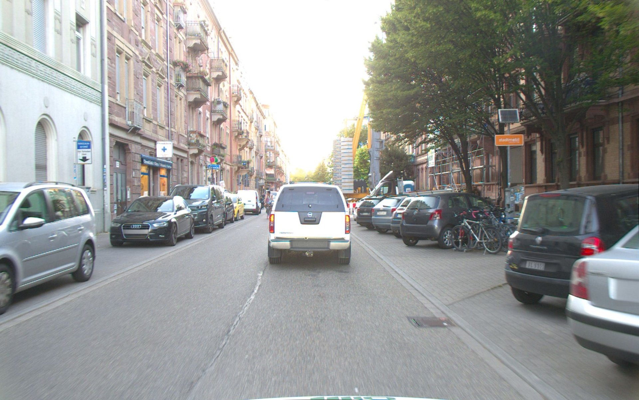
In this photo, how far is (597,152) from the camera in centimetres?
2282

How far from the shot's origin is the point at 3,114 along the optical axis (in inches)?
550

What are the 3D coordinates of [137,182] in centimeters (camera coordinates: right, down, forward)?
(-852, -63, 2439)

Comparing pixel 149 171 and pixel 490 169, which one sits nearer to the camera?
pixel 149 171

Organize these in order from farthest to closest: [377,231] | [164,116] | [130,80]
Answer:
1. [164,116]
2. [130,80]
3. [377,231]

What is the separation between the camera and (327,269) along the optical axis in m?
11.3

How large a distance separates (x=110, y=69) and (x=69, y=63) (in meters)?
3.56

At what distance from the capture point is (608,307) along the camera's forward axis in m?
4.13

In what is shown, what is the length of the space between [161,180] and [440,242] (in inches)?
737

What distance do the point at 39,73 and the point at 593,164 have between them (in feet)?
69.4

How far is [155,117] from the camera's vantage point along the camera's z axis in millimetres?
28146

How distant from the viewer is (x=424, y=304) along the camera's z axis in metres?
7.79

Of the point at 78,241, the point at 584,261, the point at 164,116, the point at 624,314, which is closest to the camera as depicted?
the point at 624,314

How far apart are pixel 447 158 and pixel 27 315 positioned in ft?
138

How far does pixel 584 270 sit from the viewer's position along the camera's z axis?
4477 mm

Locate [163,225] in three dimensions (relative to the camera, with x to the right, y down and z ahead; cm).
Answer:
(-460, 79, 1536)

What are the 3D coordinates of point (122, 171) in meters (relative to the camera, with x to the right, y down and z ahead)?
(-8.73, -1.06, 23.23)

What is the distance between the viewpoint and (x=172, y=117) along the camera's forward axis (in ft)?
102

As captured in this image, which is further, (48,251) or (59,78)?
(59,78)

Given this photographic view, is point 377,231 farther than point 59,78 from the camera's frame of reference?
Yes

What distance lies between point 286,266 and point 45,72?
1012cm

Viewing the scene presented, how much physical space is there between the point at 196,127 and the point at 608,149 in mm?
27012

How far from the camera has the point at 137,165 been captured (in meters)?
24.5
